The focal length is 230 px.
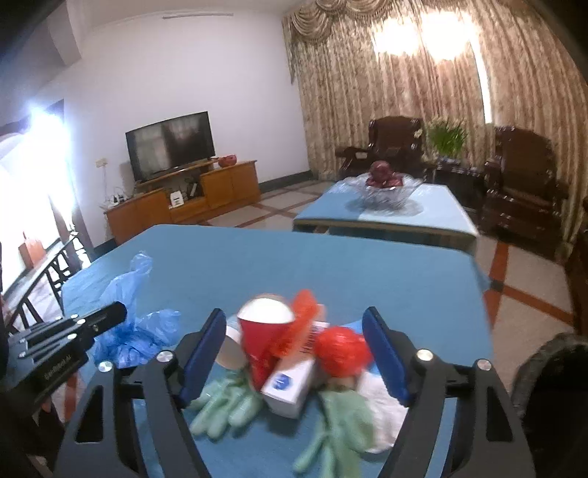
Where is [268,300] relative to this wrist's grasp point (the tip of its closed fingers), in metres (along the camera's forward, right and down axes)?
(0.084, -0.026, 0.011)

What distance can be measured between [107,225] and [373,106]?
3.854 m

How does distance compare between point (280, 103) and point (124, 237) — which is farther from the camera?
point (280, 103)

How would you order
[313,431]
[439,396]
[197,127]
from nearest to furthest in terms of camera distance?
[439,396] → [313,431] → [197,127]

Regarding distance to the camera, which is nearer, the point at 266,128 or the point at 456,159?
the point at 456,159

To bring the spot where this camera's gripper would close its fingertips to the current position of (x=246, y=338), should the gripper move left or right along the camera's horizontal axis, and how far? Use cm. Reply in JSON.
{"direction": "left", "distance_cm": 4.4}

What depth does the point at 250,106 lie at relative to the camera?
293.3 cm

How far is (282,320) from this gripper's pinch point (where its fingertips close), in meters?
0.069

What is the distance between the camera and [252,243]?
57.7cm

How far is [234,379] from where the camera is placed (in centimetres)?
21.3

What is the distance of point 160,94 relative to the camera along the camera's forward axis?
203.9 centimetres

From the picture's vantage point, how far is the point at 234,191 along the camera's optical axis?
2.837 m

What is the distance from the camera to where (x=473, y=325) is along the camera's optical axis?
232 millimetres

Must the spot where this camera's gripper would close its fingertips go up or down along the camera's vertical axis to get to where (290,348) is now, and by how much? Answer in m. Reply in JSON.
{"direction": "down", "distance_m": 0.054}

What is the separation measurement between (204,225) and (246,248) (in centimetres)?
214.3

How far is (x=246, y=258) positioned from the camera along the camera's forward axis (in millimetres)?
508

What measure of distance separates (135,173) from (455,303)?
9.813 ft

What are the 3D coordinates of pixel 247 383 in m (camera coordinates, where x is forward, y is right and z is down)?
(0.207, -0.050, 0.141)

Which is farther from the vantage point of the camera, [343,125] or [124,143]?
[343,125]

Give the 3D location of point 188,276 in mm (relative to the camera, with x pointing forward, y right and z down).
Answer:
(471, -240, 59)

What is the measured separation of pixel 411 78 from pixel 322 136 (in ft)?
6.046

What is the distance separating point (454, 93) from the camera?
151.6 centimetres

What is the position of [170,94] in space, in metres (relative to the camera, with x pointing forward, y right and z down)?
(2.133, -1.649, -2.074)

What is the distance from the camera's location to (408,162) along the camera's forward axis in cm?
199.6

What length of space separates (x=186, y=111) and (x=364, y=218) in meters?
2.990

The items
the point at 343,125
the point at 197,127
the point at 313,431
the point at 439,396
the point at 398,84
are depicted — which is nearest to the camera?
the point at 439,396

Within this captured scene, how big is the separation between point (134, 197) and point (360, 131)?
3095mm
